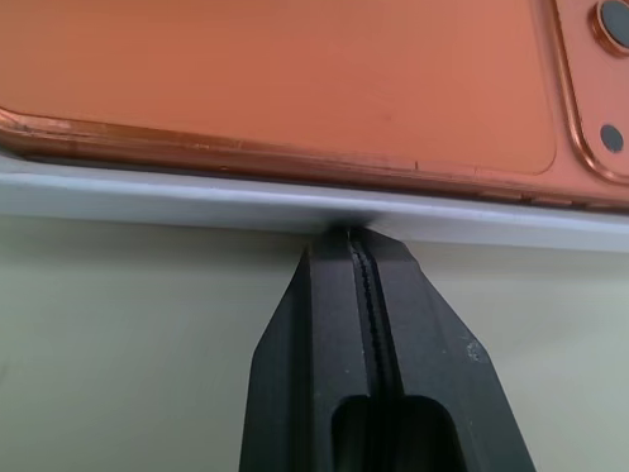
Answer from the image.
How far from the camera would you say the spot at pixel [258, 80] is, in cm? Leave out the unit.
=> 8.3
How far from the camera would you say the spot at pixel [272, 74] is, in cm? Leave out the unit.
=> 8.4
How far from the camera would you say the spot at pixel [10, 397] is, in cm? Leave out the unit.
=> 8.2
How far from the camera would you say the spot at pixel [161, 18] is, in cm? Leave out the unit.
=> 8.0
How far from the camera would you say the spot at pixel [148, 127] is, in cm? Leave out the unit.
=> 7.5
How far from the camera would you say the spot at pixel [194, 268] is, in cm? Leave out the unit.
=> 9.2
